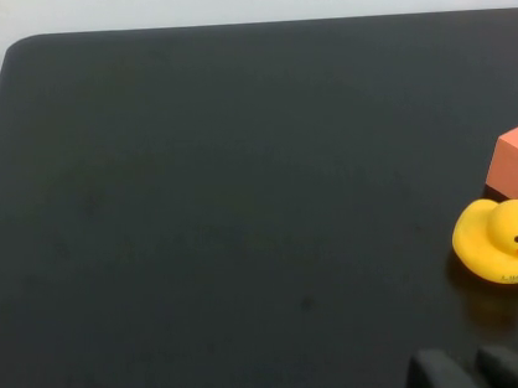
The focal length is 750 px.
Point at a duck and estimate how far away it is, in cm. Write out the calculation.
Pixel: (498, 236)
Edge pixels: (500, 203), (500, 283)
Span in the image = 283 - 203 = 80 px
True span ≈ 4.5 cm
Distance from the camera = focal length × true span / span in the image = 750 × 4.5 / 80 = 42.2 cm
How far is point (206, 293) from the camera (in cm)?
42.2
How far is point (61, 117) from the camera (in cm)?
56.2
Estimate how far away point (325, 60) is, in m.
0.618
